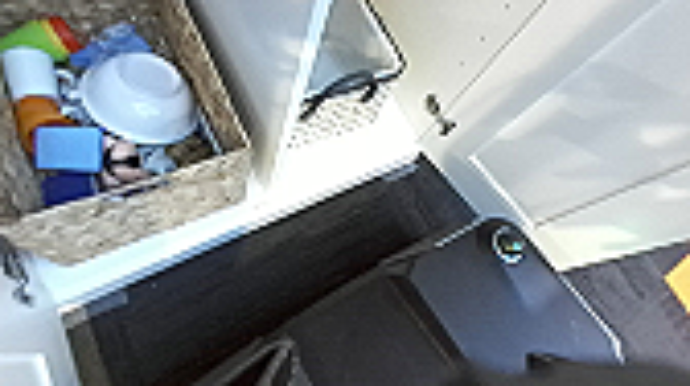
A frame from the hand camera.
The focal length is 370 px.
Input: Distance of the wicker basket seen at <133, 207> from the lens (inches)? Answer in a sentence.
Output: In this image, the depth of the wicker basket seen at <133, 207> is roughly 20 inches.
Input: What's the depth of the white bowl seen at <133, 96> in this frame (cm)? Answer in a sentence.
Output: From where the picture was taken, the white bowl seen at <133, 96> is about 59 centimeters away.
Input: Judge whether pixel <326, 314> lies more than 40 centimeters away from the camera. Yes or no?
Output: yes
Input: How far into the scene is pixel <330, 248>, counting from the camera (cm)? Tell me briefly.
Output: The camera sees pixel <330, 248> at a depth of 81 centimeters.
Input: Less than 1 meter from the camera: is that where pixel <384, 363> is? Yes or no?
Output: yes
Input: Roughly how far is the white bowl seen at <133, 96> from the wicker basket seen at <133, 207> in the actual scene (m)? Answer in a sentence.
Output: Measured point to point, the white bowl seen at <133, 96> and the wicker basket seen at <133, 207> are 0.21 meters apart.
